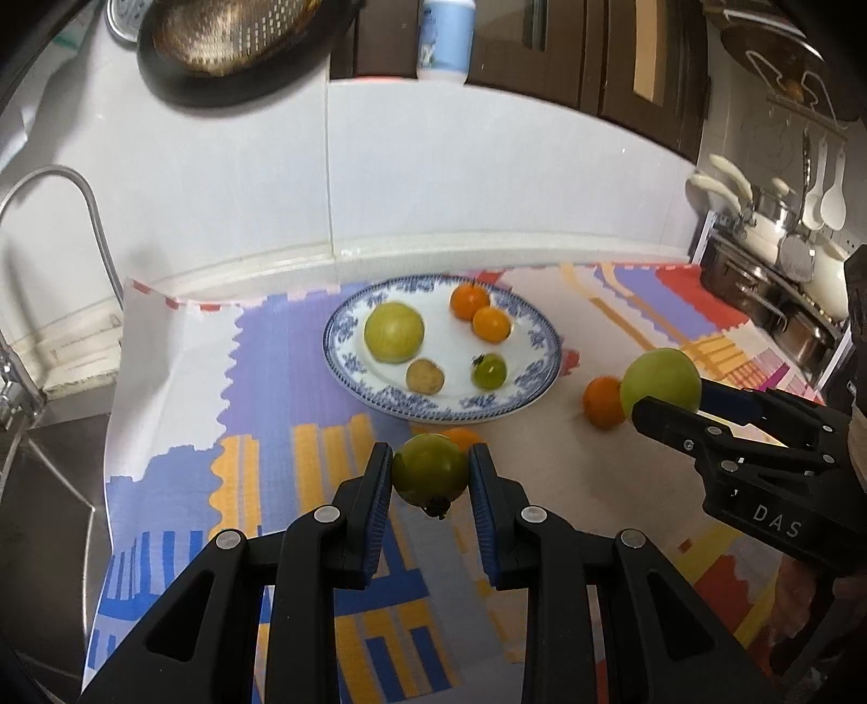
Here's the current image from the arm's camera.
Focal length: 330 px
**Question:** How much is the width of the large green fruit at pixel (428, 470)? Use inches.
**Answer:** roughly 1.0 inches

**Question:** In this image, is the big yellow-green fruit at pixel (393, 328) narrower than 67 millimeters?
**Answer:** yes

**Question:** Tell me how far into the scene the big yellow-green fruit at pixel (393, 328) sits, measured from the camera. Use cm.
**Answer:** roughly 25.9 centimeters

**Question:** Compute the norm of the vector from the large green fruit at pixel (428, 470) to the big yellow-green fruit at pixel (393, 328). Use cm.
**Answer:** roughly 16.8 centimeters

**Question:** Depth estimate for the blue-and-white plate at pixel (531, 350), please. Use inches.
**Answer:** roughly 11.7 inches

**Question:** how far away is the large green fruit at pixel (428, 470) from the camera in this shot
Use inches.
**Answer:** roughly 4.2 inches

